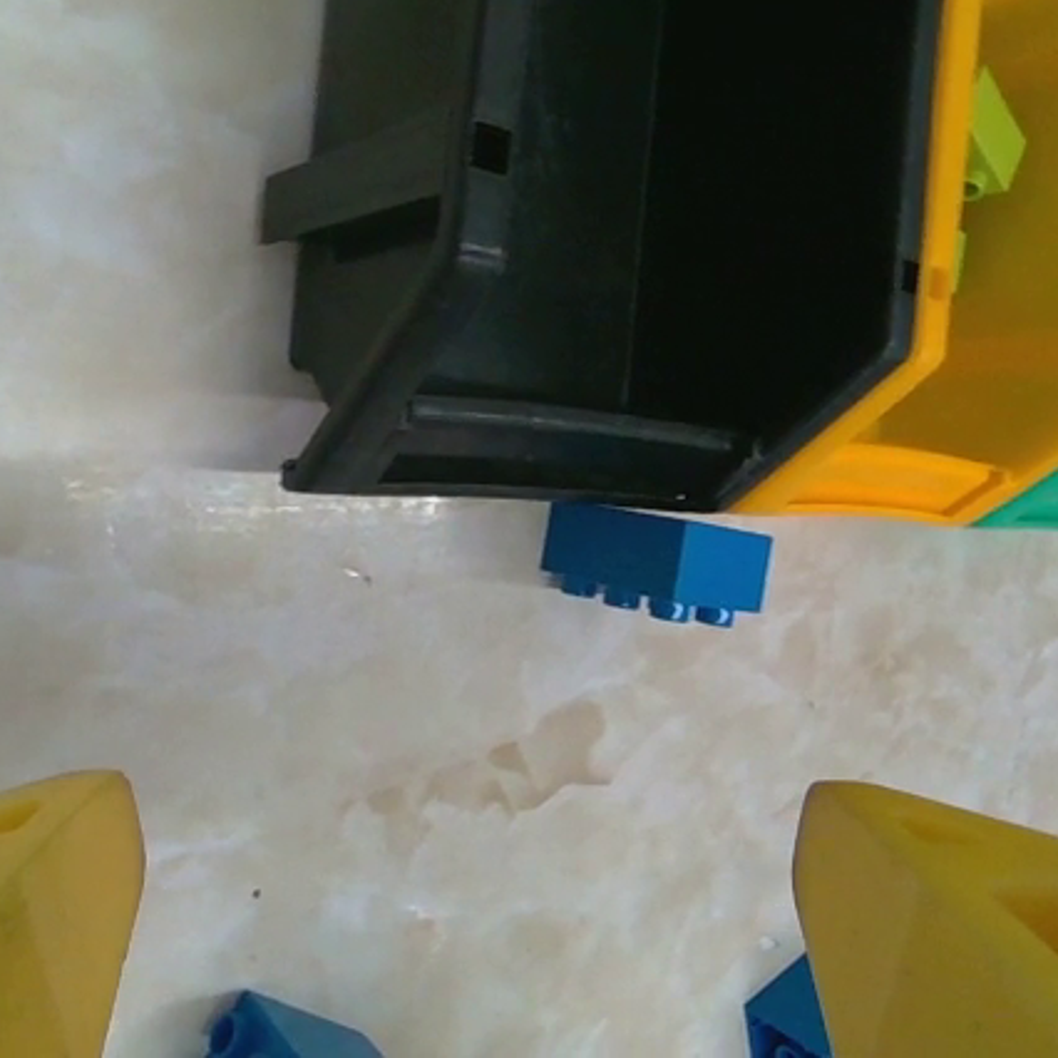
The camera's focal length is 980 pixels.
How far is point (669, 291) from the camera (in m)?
0.26
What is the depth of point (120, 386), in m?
0.19
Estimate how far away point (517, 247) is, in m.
0.24
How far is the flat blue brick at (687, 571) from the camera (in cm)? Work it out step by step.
Actual size ≈ 5.6 cm
Endpoints: (545, 546), (765, 586)
Size in the image = √((765 - 545)² + (586 - 546)²) = 224 px
Distance from the camera = focal length · actual size / size in the image = 980 · 5.6 / 224 = 24.5 cm
